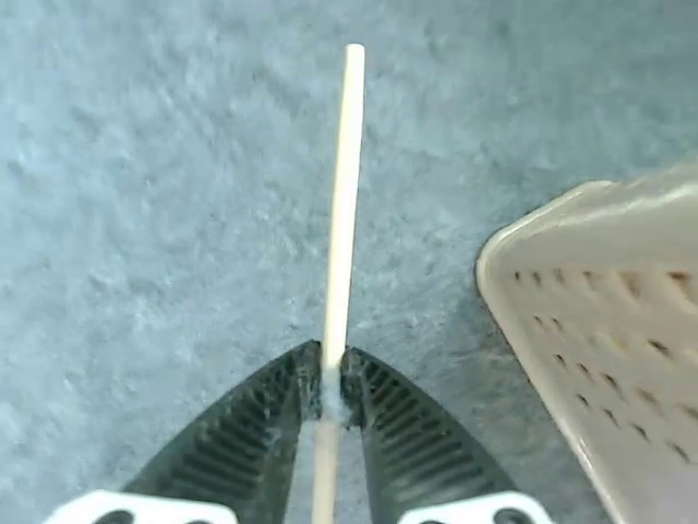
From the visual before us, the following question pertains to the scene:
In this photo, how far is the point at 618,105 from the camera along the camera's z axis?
202mm

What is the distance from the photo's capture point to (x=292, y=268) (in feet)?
0.630

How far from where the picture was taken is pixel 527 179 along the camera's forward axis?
0.654 feet

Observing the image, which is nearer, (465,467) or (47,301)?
(465,467)

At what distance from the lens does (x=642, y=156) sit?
203 millimetres

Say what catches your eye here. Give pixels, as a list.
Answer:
- single wooden chopstick (347, 187)

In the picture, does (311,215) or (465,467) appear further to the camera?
(311,215)

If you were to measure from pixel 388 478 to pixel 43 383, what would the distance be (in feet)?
0.525

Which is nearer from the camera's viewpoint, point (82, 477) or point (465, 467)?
point (465, 467)

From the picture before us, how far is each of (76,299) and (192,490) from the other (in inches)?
5.35

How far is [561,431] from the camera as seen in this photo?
0.641 ft

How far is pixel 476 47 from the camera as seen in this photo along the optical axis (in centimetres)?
19.7

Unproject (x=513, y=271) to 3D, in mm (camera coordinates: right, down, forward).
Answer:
(51, 3, 167)

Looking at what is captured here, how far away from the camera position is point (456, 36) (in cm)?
19.7

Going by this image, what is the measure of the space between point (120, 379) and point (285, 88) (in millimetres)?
128

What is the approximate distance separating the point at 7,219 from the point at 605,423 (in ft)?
0.727

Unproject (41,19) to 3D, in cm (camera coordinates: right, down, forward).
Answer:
(-12.1, -9.2, 18.5)

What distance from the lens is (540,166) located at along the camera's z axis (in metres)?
0.200
